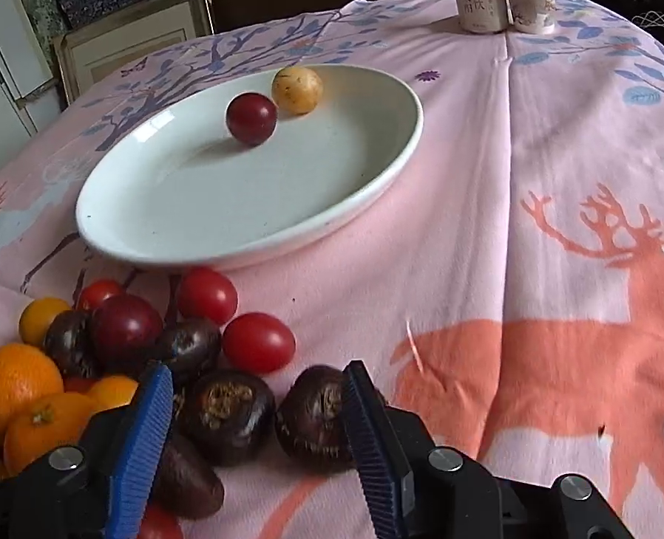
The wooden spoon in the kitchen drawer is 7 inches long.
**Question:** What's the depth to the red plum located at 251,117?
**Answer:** About 13.2 inches.

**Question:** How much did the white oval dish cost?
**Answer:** I can't tell the dish's price from the photo.

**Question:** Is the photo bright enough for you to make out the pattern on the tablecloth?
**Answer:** Yes, the light is good enough to see the tablecloth's pattern clearly.

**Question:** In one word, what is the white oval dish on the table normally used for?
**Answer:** Serving

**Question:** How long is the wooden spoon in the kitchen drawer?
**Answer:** 7 inches long

